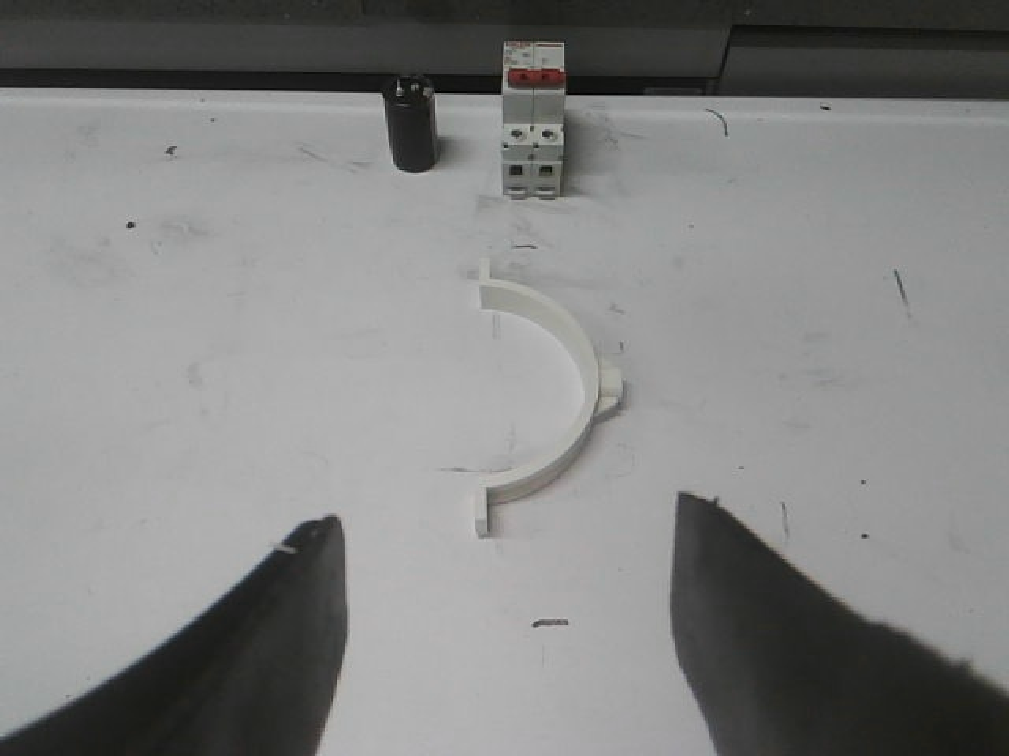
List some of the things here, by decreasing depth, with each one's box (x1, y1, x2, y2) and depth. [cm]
black cylinder: [382, 76, 438, 173], 44.6 cm
white circuit breaker: [501, 41, 566, 198], 42.4 cm
white curved plastic bracket: [475, 258, 623, 537], 38.7 cm

